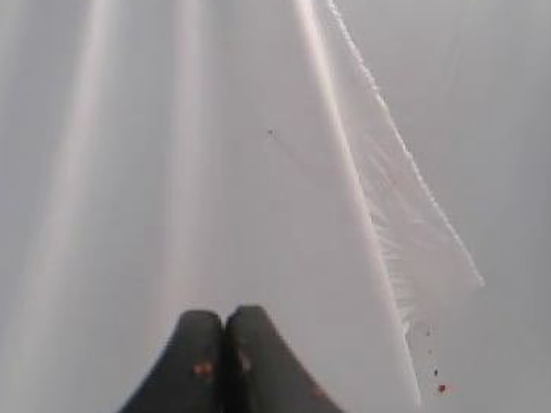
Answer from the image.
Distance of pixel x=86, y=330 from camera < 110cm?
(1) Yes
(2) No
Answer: 1
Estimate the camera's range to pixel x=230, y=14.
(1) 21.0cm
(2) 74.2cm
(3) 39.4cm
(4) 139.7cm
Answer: 2
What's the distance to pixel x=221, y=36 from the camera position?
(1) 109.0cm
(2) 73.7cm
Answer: 2
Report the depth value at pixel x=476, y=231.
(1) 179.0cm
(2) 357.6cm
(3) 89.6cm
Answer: 3
